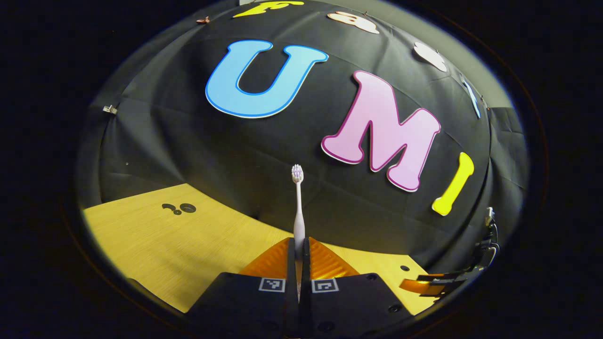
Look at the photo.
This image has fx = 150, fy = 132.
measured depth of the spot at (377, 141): 35.5 cm
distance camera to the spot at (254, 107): 33.7 cm
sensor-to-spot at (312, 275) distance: 7.3 cm
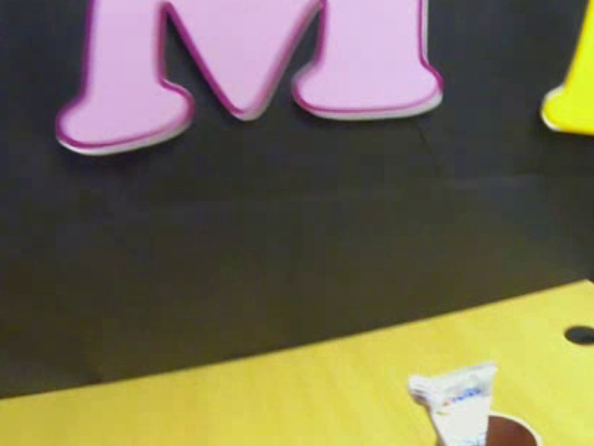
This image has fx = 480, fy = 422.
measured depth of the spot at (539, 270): 60.0 cm
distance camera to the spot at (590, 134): 50.8 cm
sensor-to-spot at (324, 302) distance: 53.7 cm
